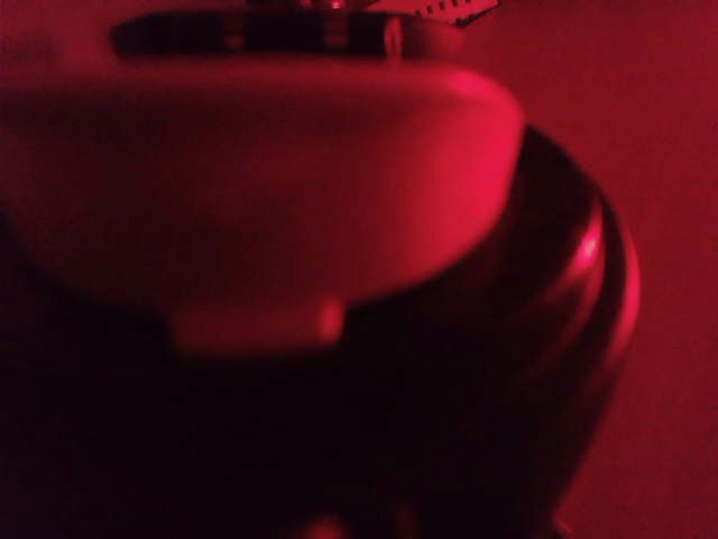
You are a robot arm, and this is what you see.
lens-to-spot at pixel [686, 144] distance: 17.9 inches.
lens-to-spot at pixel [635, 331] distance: 11.5 inches.
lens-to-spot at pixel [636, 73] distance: 23.5 inches.
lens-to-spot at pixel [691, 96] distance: 20.8 inches.
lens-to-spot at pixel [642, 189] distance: 16.1 inches.
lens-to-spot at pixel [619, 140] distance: 18.8 inches.
